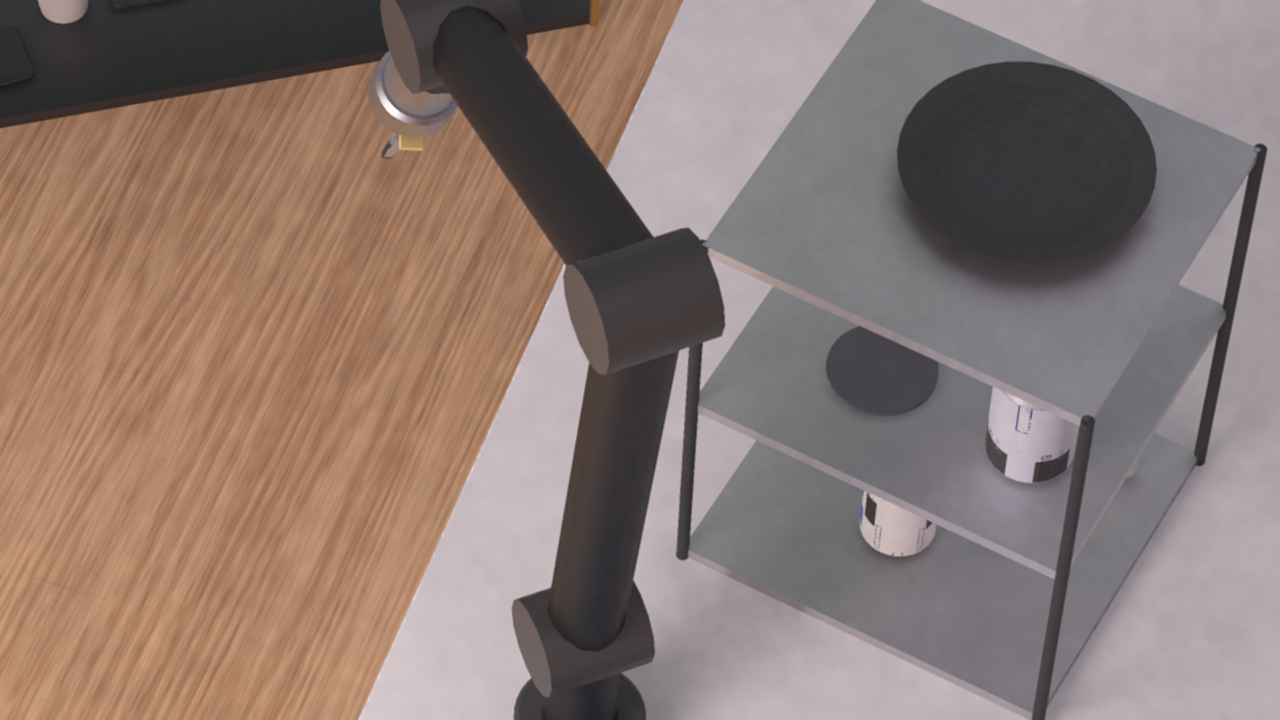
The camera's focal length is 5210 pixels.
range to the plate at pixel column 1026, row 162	4.23 m.
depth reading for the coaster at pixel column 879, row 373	4.36 m.
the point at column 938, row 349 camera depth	4.12 m.
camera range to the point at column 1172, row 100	4.85 m.
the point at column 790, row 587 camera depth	4.49 m.
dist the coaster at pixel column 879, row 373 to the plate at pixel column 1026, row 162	0.24 m.
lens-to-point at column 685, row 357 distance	4.65 m.
